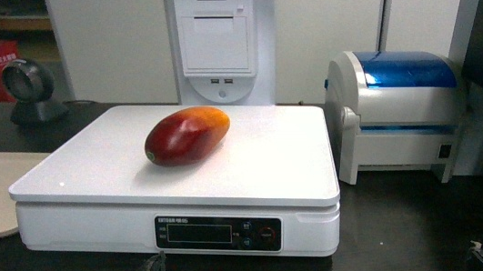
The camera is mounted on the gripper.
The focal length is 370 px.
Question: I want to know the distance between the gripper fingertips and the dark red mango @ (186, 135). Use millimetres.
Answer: 327 mm

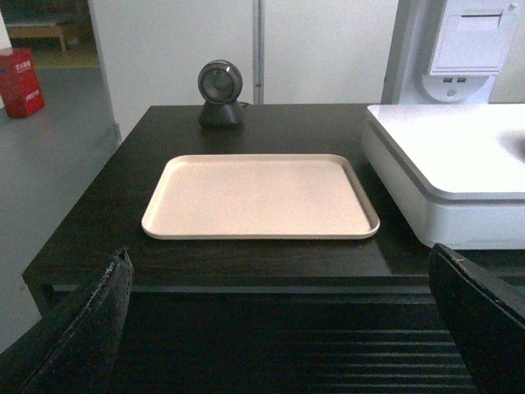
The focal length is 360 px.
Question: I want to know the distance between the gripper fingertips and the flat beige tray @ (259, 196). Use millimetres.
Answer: 426 mm

